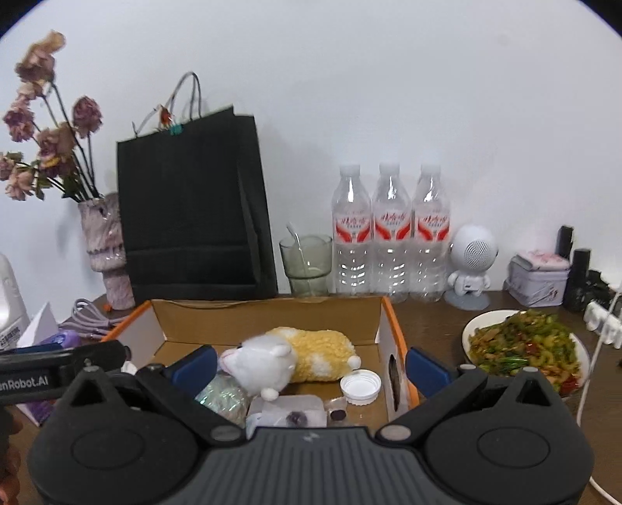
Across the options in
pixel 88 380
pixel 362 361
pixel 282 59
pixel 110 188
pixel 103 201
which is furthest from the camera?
pixel 110 188

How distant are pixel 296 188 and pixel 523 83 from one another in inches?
18.96

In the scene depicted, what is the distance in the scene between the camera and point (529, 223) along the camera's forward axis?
42.5 cm

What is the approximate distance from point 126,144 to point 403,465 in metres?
0.54

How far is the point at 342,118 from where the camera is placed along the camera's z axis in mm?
421

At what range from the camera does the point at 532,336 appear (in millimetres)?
249

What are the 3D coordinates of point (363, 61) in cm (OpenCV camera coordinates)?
(8.5, -36.1, 37.2)

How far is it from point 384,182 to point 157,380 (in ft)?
1.39

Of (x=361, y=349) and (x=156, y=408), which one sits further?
(x=361, y=349)

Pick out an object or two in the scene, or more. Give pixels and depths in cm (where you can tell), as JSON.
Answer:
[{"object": "white bottle cap", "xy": [360, 384], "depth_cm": 27.8}, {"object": "tin", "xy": [538, 278], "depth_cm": 38.3}, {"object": "glass", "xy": [306, 266]}, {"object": "small clear packet", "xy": [292, 413]}, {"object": "white robot figurine", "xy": [470, 264], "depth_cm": 41.0}, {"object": "open cardboard box", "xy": [268, 317], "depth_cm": 35.9}]

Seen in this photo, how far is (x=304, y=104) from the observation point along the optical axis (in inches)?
16.51

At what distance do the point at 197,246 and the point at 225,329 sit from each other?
142 millimetres

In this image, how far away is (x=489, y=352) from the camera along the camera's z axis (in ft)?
0.91

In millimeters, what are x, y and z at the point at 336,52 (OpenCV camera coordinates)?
(40, -379, 371)

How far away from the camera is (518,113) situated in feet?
1.15

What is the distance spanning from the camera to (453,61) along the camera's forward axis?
1.119 feet

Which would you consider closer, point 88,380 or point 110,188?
point 88,380

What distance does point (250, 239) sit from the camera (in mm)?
408
